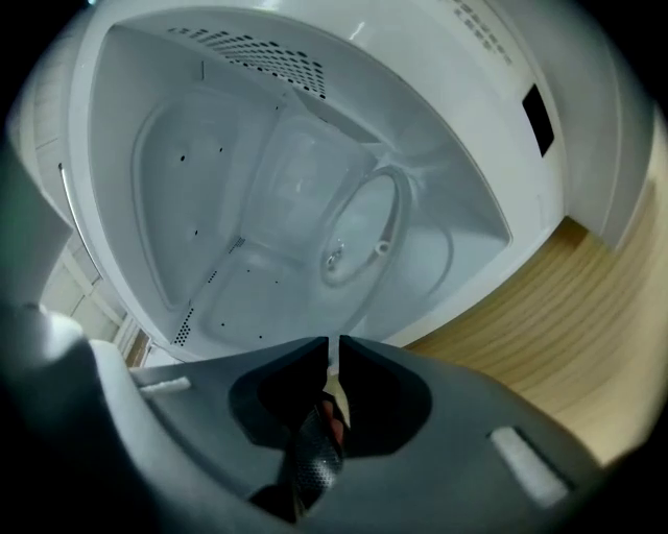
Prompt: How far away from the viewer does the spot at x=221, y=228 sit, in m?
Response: Roughly 0.246 m from the viewpoint.

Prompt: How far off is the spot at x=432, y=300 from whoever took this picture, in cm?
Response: The depth is 7.4 cm.

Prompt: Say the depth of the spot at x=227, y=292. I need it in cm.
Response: Looks like 23.8 cm.

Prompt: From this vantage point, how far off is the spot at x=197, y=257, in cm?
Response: It's roughly 19.8 cm from the lens.

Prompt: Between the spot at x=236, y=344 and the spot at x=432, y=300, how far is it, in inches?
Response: Looks like 9.9 in.

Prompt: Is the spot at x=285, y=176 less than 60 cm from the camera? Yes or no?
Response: Yes.

